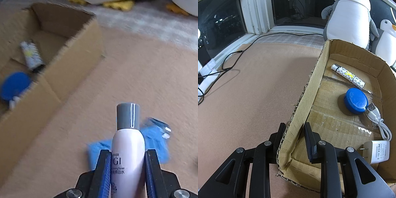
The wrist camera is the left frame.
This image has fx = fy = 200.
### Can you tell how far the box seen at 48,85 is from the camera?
21.6 centimetres

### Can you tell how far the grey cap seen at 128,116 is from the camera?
11.4 centimetres

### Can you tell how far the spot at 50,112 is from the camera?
24.1 centimetres

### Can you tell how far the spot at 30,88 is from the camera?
19.6 centimetres

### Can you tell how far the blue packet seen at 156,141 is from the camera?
18.0 centimetres

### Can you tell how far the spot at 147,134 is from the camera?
18.7 centimetres

